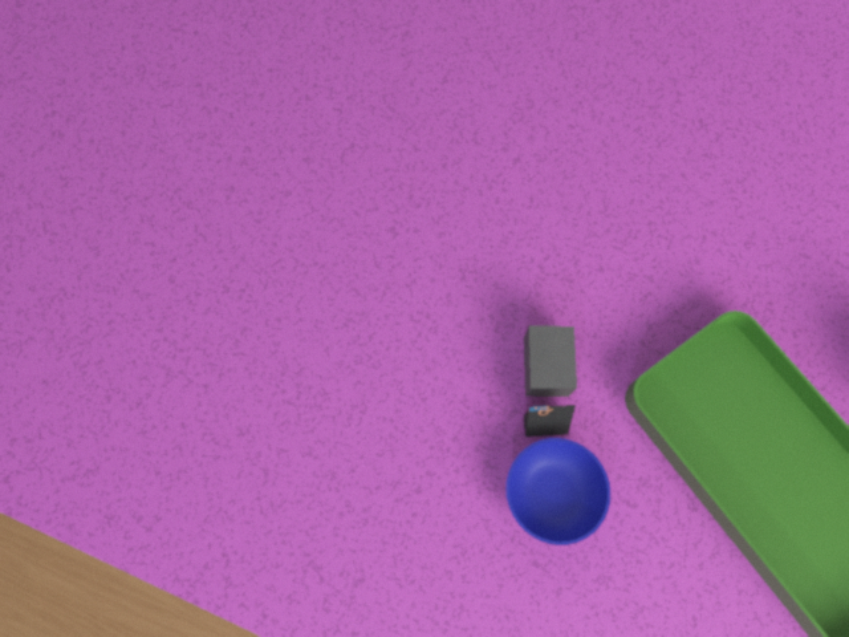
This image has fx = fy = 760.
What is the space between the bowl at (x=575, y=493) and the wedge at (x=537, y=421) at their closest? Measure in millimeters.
about 15 mm
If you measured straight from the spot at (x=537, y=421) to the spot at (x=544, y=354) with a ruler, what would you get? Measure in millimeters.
about 59 mm
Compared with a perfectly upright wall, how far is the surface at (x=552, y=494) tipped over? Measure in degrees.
about 90 deg
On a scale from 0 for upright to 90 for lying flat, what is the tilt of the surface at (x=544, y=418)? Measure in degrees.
about 22 deg
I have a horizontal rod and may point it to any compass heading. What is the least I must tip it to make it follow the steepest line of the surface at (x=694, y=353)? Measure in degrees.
about 0 deg
